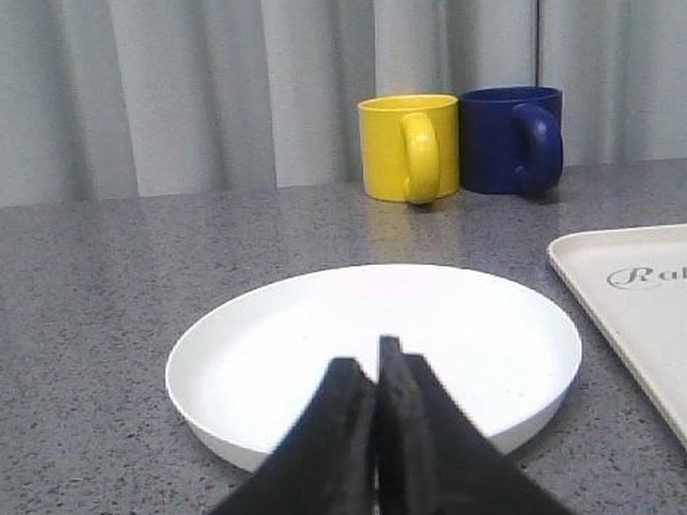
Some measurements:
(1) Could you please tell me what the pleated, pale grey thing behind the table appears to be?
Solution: A curtain
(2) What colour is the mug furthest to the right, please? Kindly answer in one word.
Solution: Blue
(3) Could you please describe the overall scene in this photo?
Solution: A shallow, round white dish sits on a speckled grey surface, with part of a pale, flat item bearing dark lettering to its right. Two mugs, one yellow and one dark blue, stand at the back in front of a light grey curtain-like backdrop. Dark, blurry gripper fingers reach in from the bottom edge.
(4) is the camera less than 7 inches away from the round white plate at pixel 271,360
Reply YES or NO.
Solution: NO
